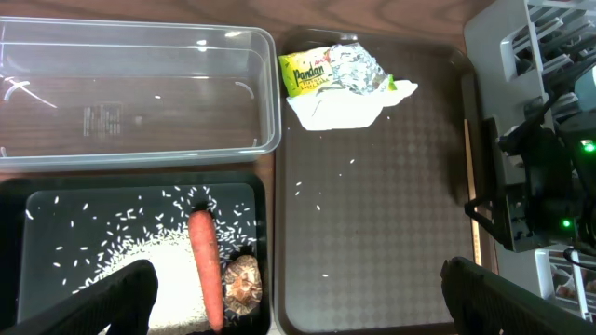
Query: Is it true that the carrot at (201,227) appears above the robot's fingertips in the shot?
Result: Yes.
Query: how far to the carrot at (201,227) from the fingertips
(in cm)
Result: 26.1cm, roughly.
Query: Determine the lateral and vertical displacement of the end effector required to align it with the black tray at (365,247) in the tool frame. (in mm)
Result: The gripper should go 84mm to the right and 192mm down.
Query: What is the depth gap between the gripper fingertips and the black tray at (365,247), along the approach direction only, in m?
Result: That'd be 0.234m.
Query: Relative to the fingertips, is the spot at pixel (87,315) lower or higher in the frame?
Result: In the frame, the spot at pixel (87,315) appears lower than the fingertips.
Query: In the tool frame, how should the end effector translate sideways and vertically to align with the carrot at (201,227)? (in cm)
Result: Aligning the claw with the carrot at (201,227) in the gripper frame takes 10.8cm to the left and 13.3cm down.
